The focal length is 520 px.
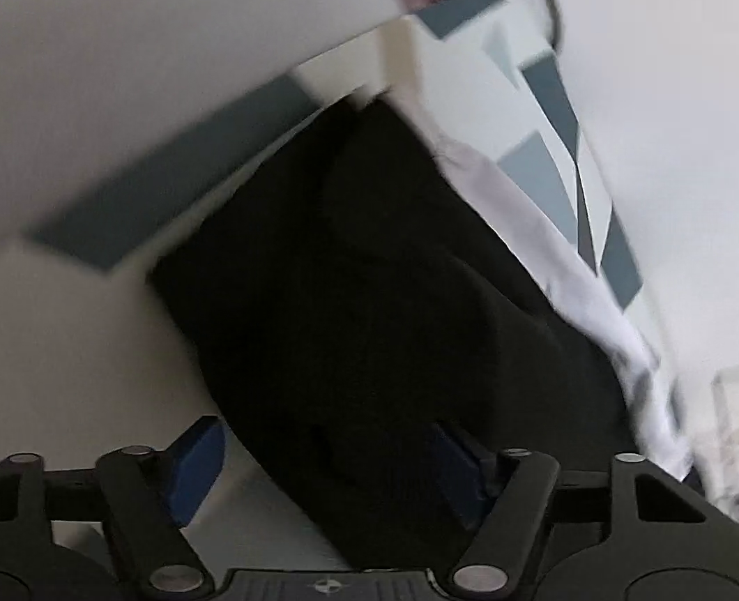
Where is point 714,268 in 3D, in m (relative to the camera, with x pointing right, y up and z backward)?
(0.399, 0.037, -0.499)

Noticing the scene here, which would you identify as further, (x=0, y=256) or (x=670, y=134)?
(x=670, y=134)

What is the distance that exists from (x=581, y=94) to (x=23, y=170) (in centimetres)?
49.6

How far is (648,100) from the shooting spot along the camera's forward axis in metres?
0.43

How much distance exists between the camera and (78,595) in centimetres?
4.9

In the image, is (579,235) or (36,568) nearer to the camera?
(36,568)

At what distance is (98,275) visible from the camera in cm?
14.4

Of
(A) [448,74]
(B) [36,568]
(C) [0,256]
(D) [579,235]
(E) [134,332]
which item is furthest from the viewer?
(D) [579,235]

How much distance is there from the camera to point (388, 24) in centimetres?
28.3

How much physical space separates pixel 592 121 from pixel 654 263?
180 millimetres

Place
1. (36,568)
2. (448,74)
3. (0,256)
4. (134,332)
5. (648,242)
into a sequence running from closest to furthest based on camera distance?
(36,568) < (0,256) < (134,332) < (448,74) < (648,242)

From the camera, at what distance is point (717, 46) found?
363 millimetres

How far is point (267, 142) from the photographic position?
19.9 centimetres

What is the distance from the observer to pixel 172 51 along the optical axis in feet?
0.56

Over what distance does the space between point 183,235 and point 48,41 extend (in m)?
0.09

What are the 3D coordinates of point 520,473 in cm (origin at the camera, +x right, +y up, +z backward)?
(2.9, -3.2, -9.1)

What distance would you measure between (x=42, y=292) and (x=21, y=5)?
10.4 centimetres

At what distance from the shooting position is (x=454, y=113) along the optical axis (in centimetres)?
32.3

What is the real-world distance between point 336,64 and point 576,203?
0.28 metres

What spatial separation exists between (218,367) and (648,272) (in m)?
0.54

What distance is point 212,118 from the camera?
0.18 metres

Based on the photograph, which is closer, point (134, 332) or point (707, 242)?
point (134, 332)

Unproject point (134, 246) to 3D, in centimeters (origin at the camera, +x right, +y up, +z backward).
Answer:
(-7.5, 1.8, -15.4)
